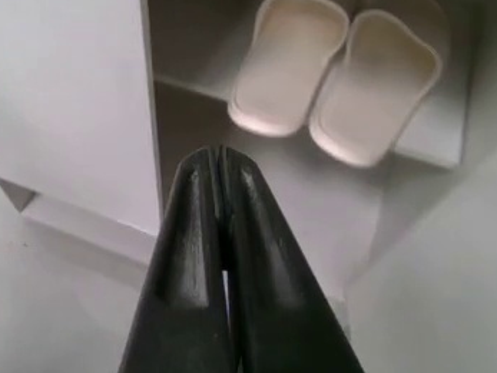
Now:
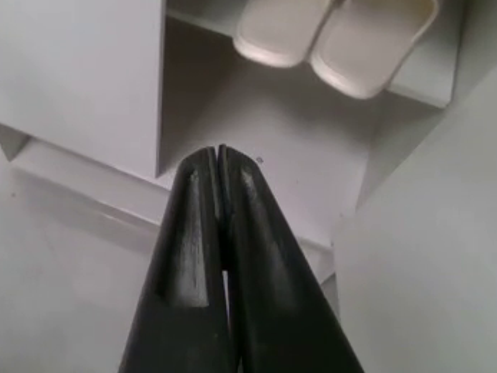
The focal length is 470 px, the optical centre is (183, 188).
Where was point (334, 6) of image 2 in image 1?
[332, 66]
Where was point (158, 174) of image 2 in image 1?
hidden
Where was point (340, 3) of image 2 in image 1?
[338, 62]
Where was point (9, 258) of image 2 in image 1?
[20, 312]
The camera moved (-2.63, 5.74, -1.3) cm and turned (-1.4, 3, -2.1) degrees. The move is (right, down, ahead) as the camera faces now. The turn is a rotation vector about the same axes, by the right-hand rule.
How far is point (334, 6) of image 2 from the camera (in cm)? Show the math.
Match in image 1: (332, 66)
Lens distortion: small
Without the rotation = (332, 66) rotated by (1.4, -3, 2.1) degrees = (311, 61)
Disparity in y = 61 − 6 = 55 px
Pixels from centre = 61 − 188 = -127 px
Depth = (focal length × move down − pixels from centre × move ahead) ÷ disparity = (470 × 5.74 − (-127) × (-1.3)) ÷ 55 = (2697.8 − 165.1) ÷ 55 = 2532.7 ÷ 55 = 46.0 cm
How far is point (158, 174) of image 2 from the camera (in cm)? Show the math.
Match in image 1: hidden, so can't triangulate
Estimated depth ≈ 68.3 cm
